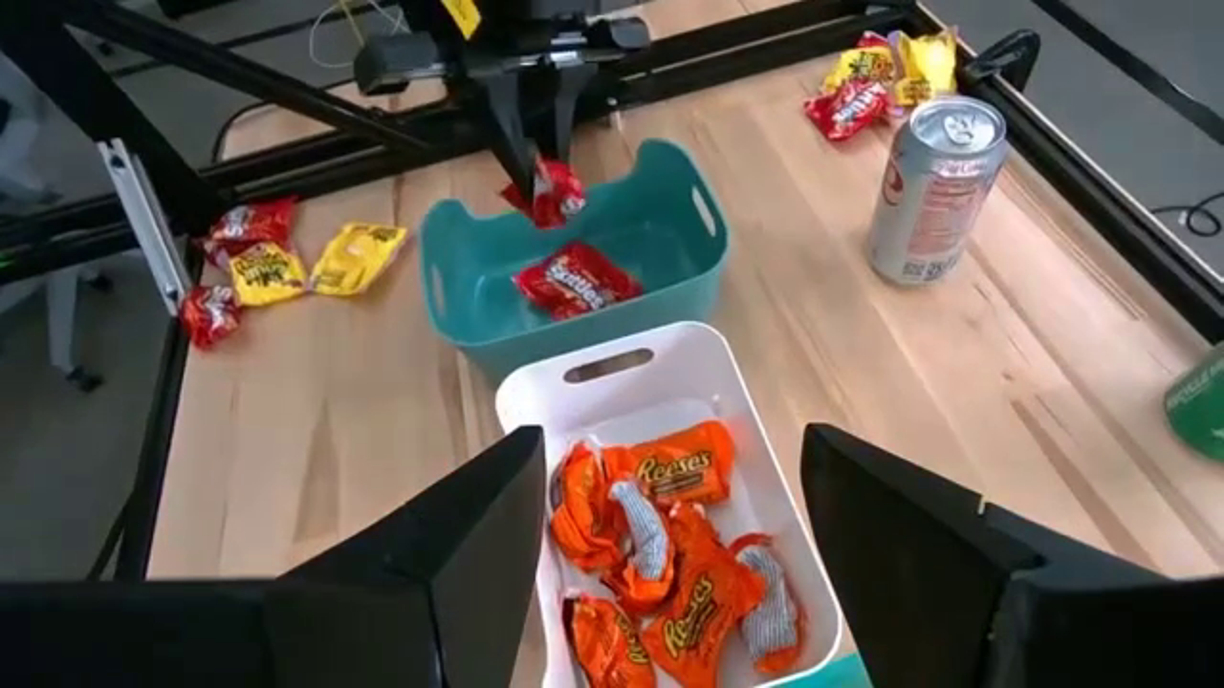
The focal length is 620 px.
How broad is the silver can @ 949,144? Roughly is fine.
6 centimeters

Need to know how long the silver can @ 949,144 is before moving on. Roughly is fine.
13 centimeters

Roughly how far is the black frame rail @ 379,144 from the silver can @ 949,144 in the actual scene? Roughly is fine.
49 centimeters

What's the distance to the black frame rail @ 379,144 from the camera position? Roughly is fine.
60 centimeters

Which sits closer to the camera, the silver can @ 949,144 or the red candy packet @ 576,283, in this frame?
the silver can

